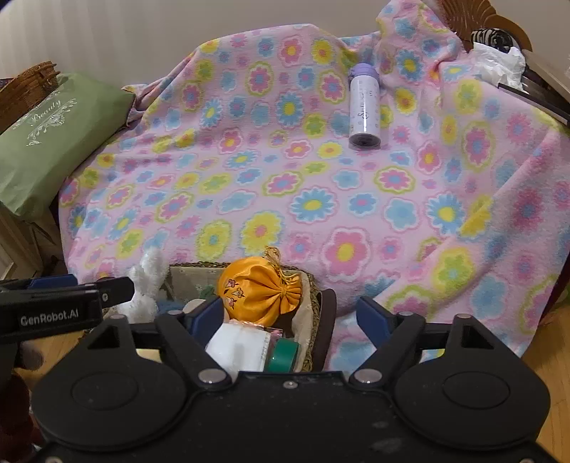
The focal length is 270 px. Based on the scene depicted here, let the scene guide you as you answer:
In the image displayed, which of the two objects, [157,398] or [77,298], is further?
[77,298]

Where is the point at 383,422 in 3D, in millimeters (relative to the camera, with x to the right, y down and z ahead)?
(18, 37, 41)

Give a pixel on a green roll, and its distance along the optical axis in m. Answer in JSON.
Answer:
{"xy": [283, 356], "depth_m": 0.207}

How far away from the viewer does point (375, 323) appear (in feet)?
0.334

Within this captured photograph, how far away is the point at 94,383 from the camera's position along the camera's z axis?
0.140 ft

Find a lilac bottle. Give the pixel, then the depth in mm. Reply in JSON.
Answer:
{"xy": [363, 106], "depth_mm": 469}

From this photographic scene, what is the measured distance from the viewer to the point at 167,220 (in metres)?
0.399

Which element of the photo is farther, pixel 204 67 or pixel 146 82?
pixel 146 82

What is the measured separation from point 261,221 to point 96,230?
34.9 cm

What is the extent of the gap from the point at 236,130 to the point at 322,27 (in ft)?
1.065

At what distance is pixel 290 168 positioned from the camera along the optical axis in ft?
1.557

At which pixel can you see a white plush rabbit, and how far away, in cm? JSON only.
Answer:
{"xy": [146, 285], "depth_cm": 27.4}

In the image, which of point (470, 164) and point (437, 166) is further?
point (437, 166)

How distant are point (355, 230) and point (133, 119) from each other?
689mm

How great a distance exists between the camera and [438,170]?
37.7cm

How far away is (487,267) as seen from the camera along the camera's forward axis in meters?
0.232

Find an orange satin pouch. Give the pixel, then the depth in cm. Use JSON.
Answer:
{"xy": [260, 285], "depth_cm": 28.0}

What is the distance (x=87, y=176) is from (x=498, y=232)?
760 millimetres

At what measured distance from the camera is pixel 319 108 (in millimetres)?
522

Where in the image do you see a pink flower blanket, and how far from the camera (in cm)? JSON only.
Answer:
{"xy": [320, 185], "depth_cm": 41.4}

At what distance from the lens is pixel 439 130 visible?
38.0 cm

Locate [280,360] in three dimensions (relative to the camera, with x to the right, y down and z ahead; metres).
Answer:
(-0.010, 0.104, 0.205)

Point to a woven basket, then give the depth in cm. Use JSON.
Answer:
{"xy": [313, 285], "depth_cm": 28.4}
